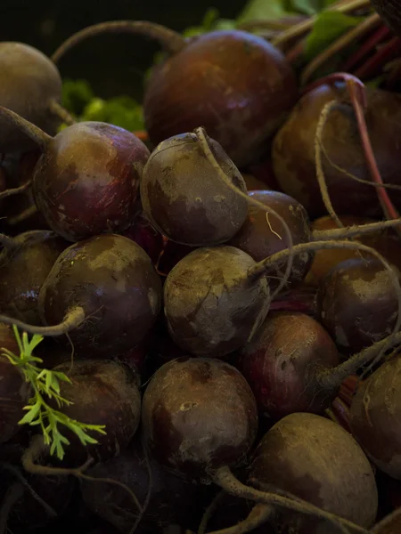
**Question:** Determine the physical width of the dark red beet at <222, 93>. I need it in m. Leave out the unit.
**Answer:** 0.091

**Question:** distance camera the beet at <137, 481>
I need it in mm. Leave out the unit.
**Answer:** 451

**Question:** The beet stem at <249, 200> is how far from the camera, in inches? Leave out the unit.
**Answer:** 16.7

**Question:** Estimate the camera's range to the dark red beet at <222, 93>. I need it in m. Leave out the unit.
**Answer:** 0.582

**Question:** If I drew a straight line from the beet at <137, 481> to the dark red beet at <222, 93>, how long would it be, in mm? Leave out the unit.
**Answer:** 266

